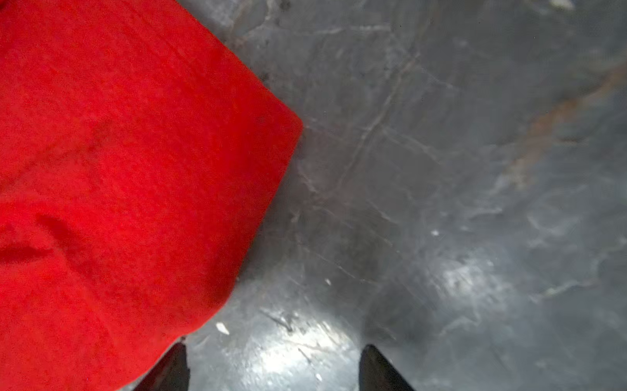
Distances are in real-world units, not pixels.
**Question:** The spot at pixel (x=104, y=194) from the spot at pixel (x=39, y=239), distance? Round it.
**Answer:** 4 cm

**Question:** What's the range from the camera to the spot at pixel (x=104, y=194)? Round it.
**Answer:** 10 cm

**Question:** Depth estimate for the spot at pixel (x=507, y=119), please. Round it.
**Answer:** 9 cm

**Question:** I need the actual distance from the spot at pixel (x=60, y=367) to the red t-shirt @ (x=79, y=175), not the on-screen one. Round it.
**Answer:** 10 cm

**Question:** Give the depth of the red t-shirt @ (x=79, y=175) relative to the camera. Round it.
**Answer:** 10 cm

**Question:** Which of the spot at pixel (x=60, y=367) and the spot at pixel (x=524, y=160) is at the greater distance from the camera?
**Answer:** the spot at pixel (x=60, y=367)

